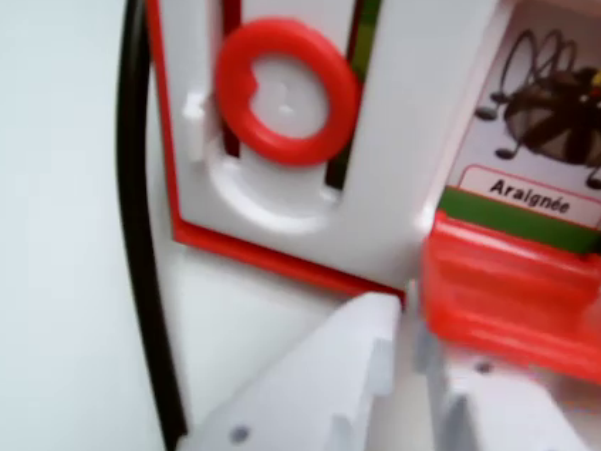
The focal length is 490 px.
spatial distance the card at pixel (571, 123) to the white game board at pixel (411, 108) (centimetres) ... 2
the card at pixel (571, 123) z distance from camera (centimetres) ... 6
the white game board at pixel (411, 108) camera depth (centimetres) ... 6
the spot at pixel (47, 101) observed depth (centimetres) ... 10
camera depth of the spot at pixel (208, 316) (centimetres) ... 10
